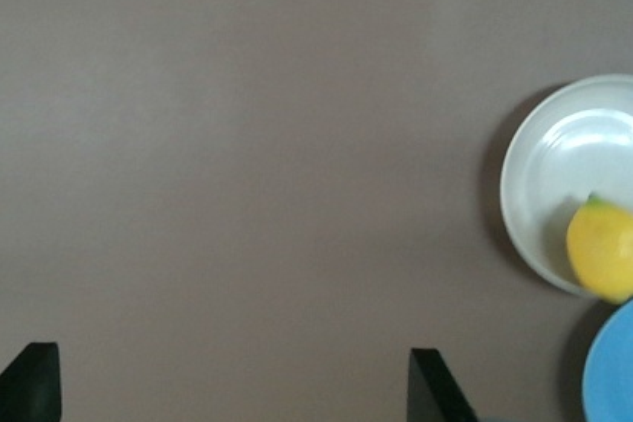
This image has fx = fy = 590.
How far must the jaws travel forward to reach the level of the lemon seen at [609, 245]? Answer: 0.327 meters
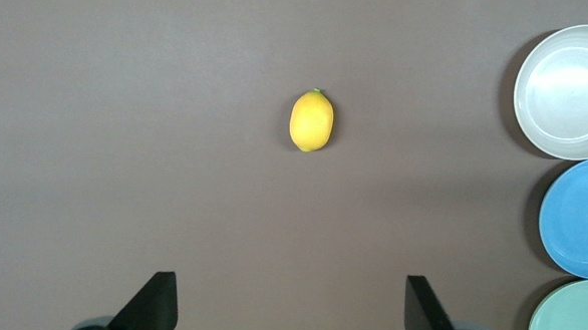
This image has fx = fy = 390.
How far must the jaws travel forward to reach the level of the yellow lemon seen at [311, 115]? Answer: 0.391 meters
